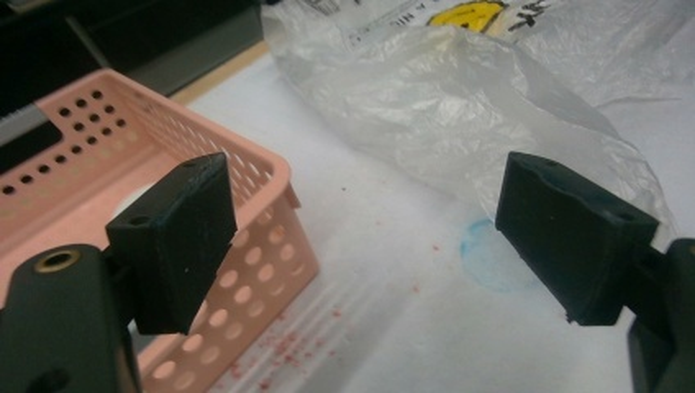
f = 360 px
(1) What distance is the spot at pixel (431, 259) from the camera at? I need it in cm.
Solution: around 20.4 cm
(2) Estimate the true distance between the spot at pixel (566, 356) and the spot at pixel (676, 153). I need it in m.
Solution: around 0.151 m
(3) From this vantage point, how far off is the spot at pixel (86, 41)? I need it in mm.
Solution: around 1292 mm
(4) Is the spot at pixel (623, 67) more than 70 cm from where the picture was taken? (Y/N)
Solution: N
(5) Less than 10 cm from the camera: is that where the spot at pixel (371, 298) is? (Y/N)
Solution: N
